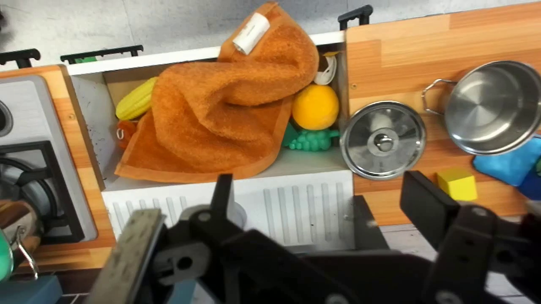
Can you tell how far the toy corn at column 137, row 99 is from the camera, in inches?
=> 16.6 in.
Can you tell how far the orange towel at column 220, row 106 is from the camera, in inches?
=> 14.7 in.
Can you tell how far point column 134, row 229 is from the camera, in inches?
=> 4.0 in.
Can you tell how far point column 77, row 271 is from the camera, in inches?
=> 16.2 in.
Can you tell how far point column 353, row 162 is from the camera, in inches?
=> 14.1 in.
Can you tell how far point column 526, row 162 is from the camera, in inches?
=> 13.6 in.
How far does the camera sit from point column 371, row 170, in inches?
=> 14.2 in.
